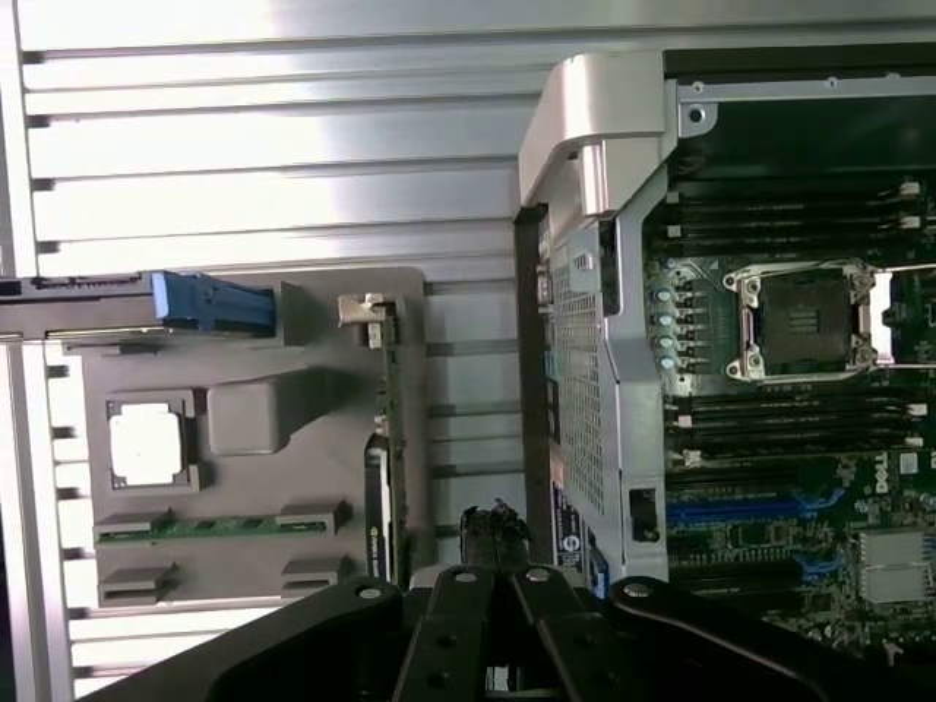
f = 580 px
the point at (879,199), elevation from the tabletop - 1.9 centimeters
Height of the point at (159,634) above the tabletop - 0.0 centimeters
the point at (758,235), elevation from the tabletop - 1.7 centimeters
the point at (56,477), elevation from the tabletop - 0.0 centimeters
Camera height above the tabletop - 37.4 centimeters
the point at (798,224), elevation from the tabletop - 1.7 centimeters
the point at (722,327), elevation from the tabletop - 1.6 centimeters
